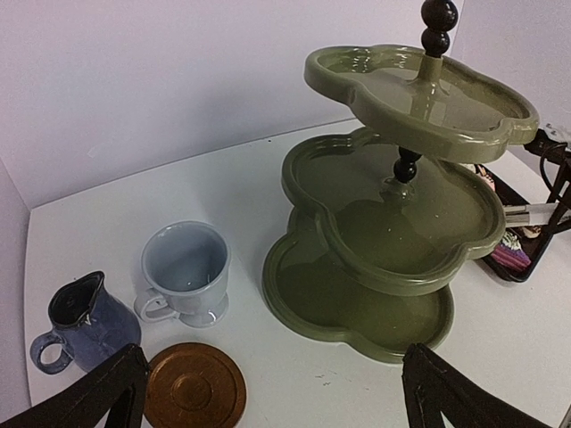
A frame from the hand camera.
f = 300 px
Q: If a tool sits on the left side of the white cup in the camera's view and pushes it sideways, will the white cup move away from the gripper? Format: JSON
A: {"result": "no"}
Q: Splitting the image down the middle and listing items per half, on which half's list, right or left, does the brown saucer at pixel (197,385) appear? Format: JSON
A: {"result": "left"}
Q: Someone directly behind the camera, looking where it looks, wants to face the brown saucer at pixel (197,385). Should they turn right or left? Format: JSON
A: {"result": "left"}
